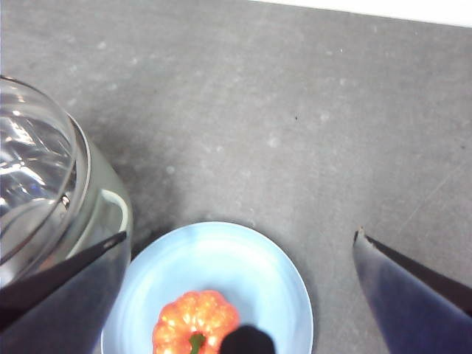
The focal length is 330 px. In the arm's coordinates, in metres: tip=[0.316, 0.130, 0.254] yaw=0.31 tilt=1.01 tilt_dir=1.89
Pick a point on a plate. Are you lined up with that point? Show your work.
Plate: pixel (222, 259)
Going straight down, the gripper lands at: (240, 348)
Error right in the image ≈ -0.021 m
Error up in the image ≈ 0.085 m
Image right, in the arm's axes = (cos(yaw), sin(yaw)) = (cos(0.31), sin(0.31)) = (0.952, 0.305)
Image up, in the arm's axes = (-sin(yaw), cos(yaw)) = (-0.305, 0.952)
Move = error right × image right + error up × image up = -0.021 × (0.952, 0.305) + 0.085 × (-0.305, 0.952) = (-0.046, 0.075) m
Target = tip + move = (0.316, 0.130) + (-0.046, 0.075) = (0.270, 0.205) m
Length of the move = √((-0.046)² + 0.075²) = 0.088 m
Lined up (within 0.02 m)? 0.088 ≥ 0.02, so no
